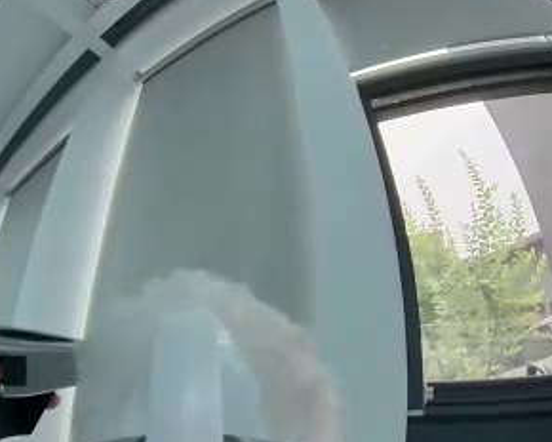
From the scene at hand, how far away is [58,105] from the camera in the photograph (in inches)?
58.28

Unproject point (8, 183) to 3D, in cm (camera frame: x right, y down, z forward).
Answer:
(-209.0, -42.8, 171.5)

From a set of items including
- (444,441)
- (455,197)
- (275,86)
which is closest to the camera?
(444,441)

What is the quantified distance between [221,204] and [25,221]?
60.94 inches

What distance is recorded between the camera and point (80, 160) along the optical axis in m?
0.982

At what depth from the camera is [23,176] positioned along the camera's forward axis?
1.662 meters

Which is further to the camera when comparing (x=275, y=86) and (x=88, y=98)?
(x=88, y=98)

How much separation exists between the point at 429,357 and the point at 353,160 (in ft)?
1.342

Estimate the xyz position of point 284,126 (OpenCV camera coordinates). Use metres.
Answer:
(0.027, -0.240, 0.758)

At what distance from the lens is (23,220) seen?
141.0 centimetres

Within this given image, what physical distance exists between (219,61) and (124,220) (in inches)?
27.62

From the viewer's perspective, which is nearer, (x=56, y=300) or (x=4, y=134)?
(x=56, y=300)

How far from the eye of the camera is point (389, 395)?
246 millimetres

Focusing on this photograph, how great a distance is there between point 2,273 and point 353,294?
6.603ft

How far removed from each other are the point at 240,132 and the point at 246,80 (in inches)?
9.14

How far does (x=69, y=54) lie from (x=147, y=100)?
599 mm

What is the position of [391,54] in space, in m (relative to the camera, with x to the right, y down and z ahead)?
(0.312, -0.436, 0.748)

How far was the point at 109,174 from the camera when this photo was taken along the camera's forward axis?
1028mm

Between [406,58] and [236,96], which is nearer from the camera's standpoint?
[406,58]

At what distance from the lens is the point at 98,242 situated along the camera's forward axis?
2.942 ft

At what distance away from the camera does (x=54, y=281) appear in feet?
2.340

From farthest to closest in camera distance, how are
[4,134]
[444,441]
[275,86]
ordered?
[4,134] > [275,86] > [444,441]

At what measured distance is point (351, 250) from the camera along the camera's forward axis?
0.332 meters
